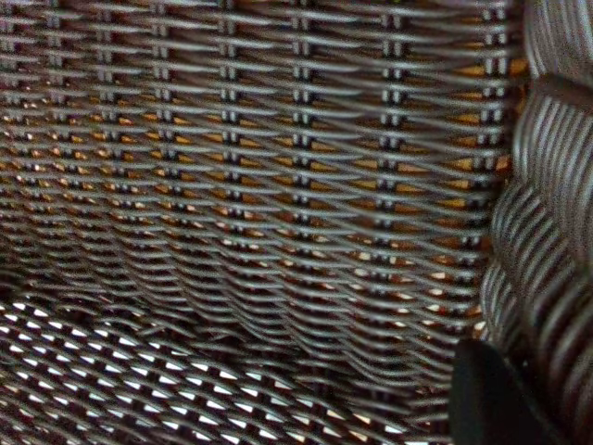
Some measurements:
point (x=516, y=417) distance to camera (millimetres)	92
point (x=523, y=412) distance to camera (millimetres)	94
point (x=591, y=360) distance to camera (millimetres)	102
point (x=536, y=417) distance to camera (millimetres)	94
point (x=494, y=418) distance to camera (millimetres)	92
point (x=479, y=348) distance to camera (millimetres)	118
